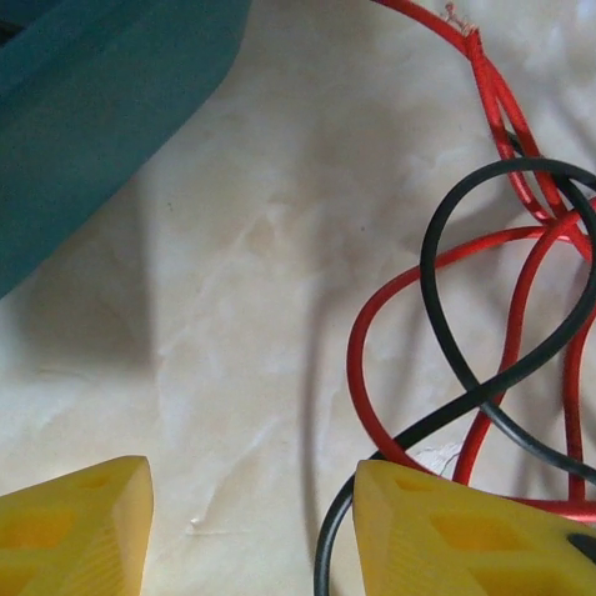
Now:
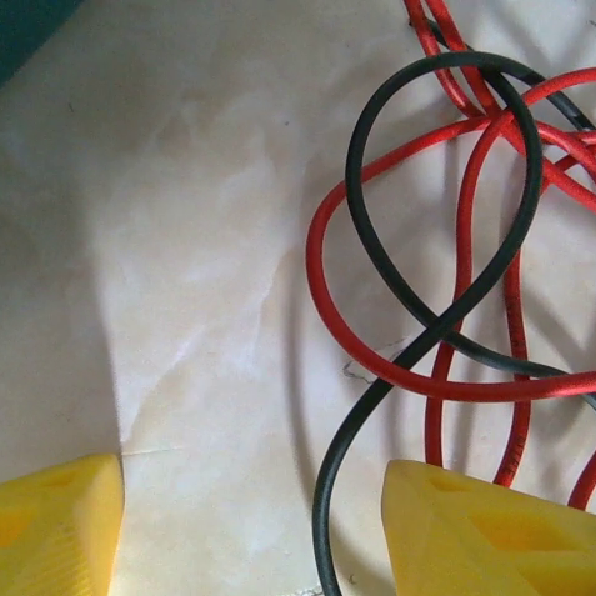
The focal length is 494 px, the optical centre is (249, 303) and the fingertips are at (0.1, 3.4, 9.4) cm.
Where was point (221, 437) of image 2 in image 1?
[288, 522]
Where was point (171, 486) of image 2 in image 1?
[240, 568]
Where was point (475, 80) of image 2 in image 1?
[546, 185]
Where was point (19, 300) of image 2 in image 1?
[114, 381]
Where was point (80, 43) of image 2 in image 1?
[183, 148]
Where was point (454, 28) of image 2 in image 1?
[532, 140]
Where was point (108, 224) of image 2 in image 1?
[196, 314]
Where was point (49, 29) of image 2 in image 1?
[163, 138]
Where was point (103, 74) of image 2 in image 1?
[200, 176]
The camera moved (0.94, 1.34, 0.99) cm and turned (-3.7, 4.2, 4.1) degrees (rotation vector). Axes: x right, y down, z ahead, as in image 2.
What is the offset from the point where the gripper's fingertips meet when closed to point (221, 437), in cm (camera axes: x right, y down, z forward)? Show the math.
Same point in image 1: (288, 522)
Lens distortion: small
With the camera's turn undone = (288, 522) rotated by (3.7, -4.2, -4.1) degrees = (265, 482)
Shift in y = 482 - 437 = 45 px
Pixels from centre = 482 - 303 = 179 px
Depth = (focal length * move down - pixels from centre * move ahead) / shift = (494 * 1.34 - 179 * 0.99) / 45 = (661.96 - 177.21) / 45 = 484.75 / 45 = 10.8 cm
Right of the camera = (x - centre x) * depth / focal length = (221 - 249) * 10.8 / 494 = -0.6 cm
Down from the camera = (y - centre y) * depth / focal length = (437 - 303) * 10.8 / 494 = 2.9 cm
From the fingertips = (right, down, depth) - fingertips = (-0.6, 2.9, 10.8) - (0.1, 3.4, 9.4) = (-0.7, -0.5, 1.4) cm
Is that point where the fingertips would close? maybe
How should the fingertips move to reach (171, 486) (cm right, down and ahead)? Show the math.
Same point in image 1: (240, 568)
Lens distortion: small
With the camera's turn undone = (240, 568) rotated by (3.7, -4.2, -4.1) degrees = (222, 530)
Shift in x = 222 - 171 = 51 px
Pixels from centre = 222 - 249 = -27 px
Depth = (focal length * move right - pixels from centre * move ahead) / shift = (494 * 0.94 - (-27) * 0.99) / 51 = (464.36 - (-26.73)) / 51 = 491.09 / 51 = 9.6 cm
Right of the camera = (x - centre x) * depth / focal length = (171 - 249) * 9.6 / 494 = -1.5 cm
Down from the camera = (y - centre y) * depth / focal length = (486 - 303) * 9.6 / 494 = 3.6 cm
From the fingertips = (right, down, depth) - fingertips = (-1.5, 3.6, 9.6) - (0.1, 3.4, 9.4) = (-1.6, 0.2, 0.2) cm
Is that point where the fingertips would close? yes
